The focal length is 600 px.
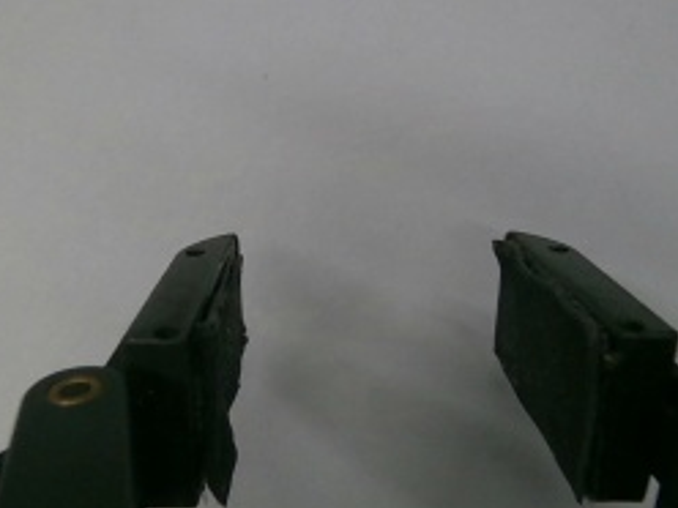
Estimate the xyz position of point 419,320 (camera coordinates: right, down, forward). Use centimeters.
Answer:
(1.6, 1.4, 12.3)

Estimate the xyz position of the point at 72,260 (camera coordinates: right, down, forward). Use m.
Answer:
(-0.059, 0.001, 0.130)

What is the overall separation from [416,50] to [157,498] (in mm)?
117

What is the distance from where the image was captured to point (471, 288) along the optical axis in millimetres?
125

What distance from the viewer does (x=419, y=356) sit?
12.1cm

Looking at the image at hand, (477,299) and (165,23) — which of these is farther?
(165,23)

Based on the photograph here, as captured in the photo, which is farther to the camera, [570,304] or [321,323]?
[321,323]

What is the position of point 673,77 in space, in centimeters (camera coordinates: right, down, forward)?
(7.9, -4.2, 14.1)

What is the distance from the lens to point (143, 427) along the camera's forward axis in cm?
6.9

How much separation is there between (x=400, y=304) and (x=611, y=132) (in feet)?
0.208

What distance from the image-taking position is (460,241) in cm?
12.9

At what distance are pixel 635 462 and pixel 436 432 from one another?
0.048 meters

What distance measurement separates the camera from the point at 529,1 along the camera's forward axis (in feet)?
0.491

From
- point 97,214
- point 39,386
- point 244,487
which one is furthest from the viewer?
point 97,214

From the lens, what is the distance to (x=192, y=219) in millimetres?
133

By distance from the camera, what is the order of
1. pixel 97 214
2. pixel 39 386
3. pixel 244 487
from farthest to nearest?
pixel 97 214 > pixel 244 487 > pixel 39 386

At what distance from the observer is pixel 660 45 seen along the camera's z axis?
14.4 centimetres

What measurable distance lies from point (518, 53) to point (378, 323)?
0.076 meters

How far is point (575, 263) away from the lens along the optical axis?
87 millimetres

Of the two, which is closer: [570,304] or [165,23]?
[570,304]

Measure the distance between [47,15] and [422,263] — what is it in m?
0.119

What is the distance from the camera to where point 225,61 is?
147 millimetres

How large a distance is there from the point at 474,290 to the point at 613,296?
4.9 centimetres
